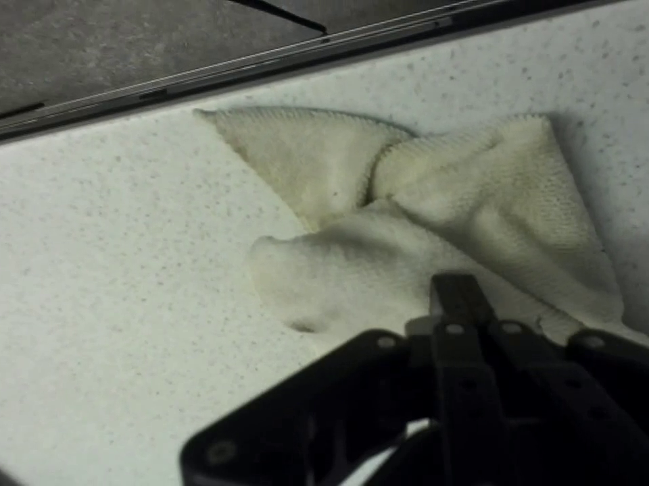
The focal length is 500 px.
(1) Between the surface at [470, 204] and the surface at [474, 59], how far is it?
Solution: 2.1in
(2) If you measured from the camera, would the surface at [26, 175] or the surface at [470, 204] be closer?
Solution: the surface at [470, 204]
(3) Tell me how far into the scene the surface at [110, 272] sits, measured from the camera.
Solution: 11.6in
(4) Tell me how far it is between the surface at [324, 204] and the surface at [26, 175].
Solution: 6.7in
(5) How far off is the surface at [474, 59] from whoever took this picture?
Solution: 7.1in
